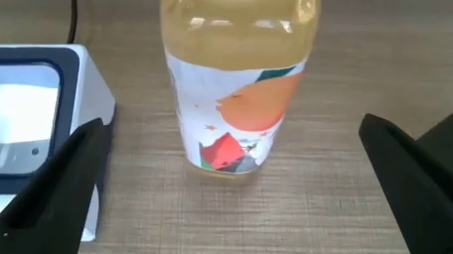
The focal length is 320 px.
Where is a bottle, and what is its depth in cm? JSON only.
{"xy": [240, 11], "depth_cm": 11.5}
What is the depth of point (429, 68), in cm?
28.1
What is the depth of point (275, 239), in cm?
22.0
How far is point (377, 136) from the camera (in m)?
0.106
